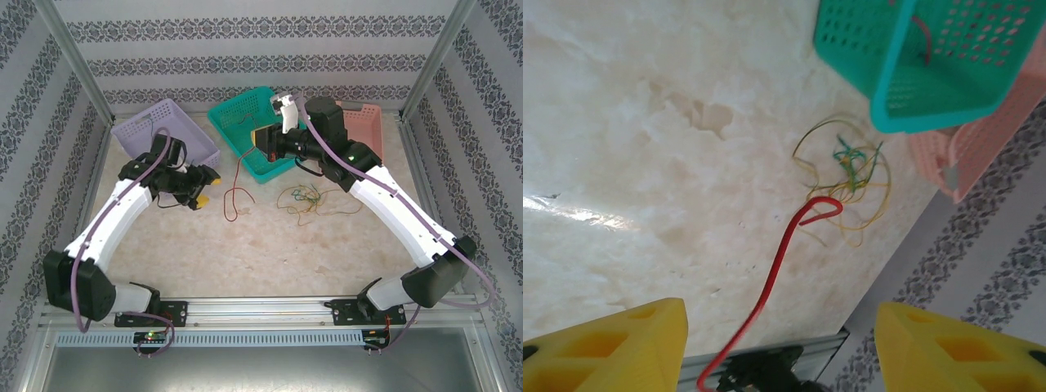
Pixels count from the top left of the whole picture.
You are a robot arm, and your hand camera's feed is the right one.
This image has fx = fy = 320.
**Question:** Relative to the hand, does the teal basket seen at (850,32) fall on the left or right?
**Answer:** Right.

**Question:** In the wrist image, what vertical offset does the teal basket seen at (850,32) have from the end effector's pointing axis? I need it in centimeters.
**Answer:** Up: 8 cm.

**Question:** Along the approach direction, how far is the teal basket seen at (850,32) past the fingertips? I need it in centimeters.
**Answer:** About 20 cm.

